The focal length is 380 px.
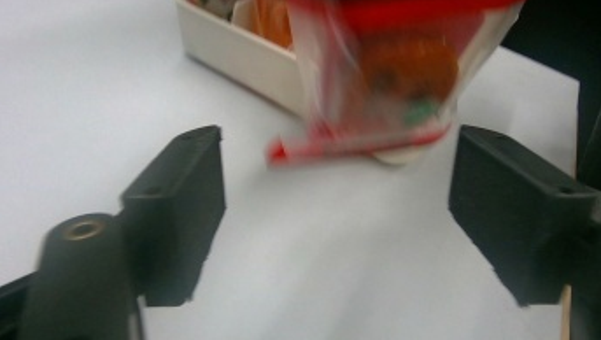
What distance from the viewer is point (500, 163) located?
0.082 meters

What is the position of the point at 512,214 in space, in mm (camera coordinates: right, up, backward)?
(44, -9, -76)

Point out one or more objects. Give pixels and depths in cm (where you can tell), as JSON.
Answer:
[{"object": "small packet", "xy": [381, 74]}, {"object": "box", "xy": [240, 48], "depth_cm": 27.0}]

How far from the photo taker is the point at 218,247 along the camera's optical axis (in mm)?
200

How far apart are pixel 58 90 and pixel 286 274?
0.666 feet

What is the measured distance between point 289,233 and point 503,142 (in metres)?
0.143

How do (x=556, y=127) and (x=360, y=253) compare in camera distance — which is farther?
(x=556, y=127)

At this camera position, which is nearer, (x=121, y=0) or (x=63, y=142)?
(x=63, y=142)

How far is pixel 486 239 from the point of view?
0.276 feet

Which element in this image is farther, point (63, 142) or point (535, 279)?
point (63, 142)

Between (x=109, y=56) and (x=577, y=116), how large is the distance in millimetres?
443

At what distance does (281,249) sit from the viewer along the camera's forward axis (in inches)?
8.08

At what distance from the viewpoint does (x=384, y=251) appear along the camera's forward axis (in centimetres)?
21.6

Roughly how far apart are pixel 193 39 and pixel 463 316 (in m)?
0.265

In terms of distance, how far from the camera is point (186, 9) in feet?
0.912

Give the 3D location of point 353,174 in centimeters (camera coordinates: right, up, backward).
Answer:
(3.6, -0.3, -25.7)

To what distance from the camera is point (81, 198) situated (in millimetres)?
206

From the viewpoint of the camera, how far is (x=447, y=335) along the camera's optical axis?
0.187m
